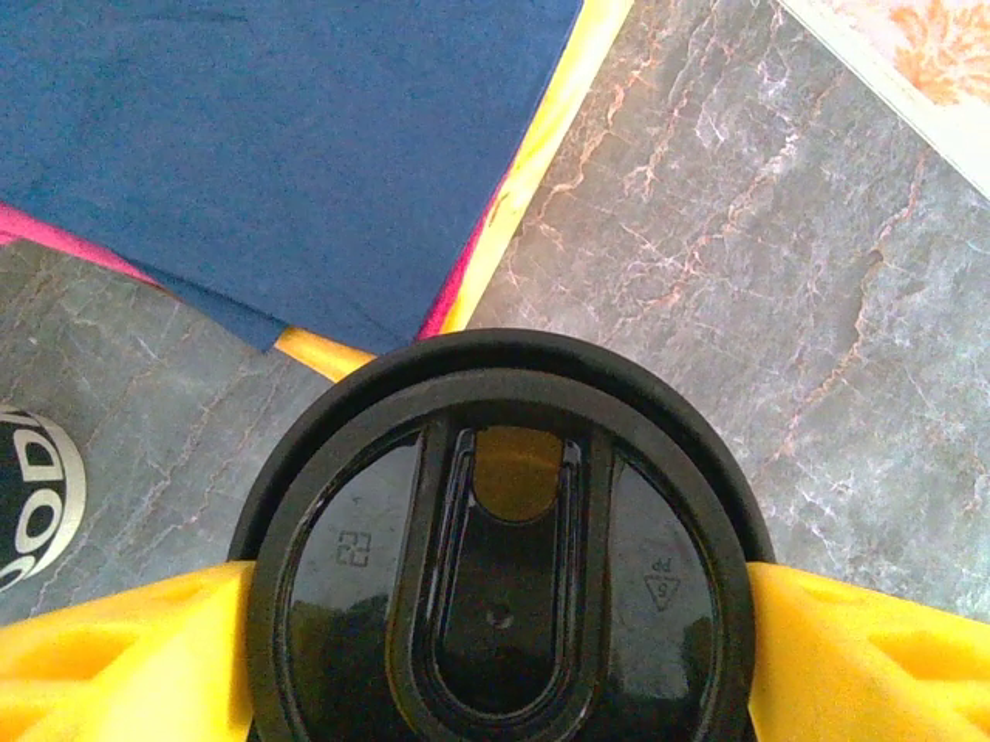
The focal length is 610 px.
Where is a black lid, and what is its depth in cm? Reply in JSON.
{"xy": [511, 540], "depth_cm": 9.0}
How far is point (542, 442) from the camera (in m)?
0.094
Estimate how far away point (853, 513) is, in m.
0.199
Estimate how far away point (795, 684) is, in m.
0.074
